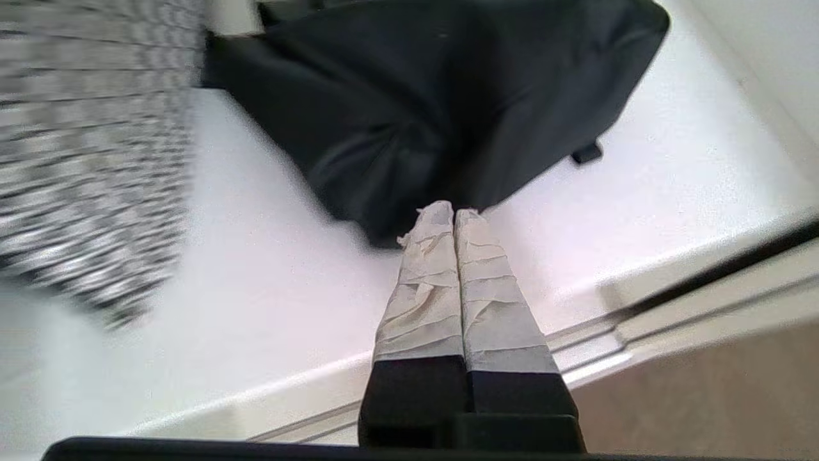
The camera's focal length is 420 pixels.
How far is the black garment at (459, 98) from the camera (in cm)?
35.4
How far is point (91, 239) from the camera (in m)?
0.25
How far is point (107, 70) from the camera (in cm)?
23.7
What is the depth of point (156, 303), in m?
0.34
